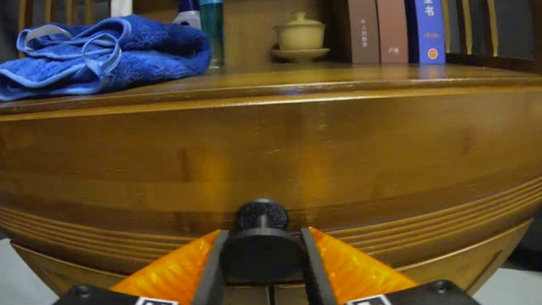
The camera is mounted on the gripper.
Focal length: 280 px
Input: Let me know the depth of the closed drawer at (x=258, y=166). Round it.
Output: 14 centimetres.
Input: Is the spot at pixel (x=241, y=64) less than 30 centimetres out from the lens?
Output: No.
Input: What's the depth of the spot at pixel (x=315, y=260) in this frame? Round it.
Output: 11 centimetres.
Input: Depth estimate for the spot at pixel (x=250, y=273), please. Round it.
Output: 13 centimetres.
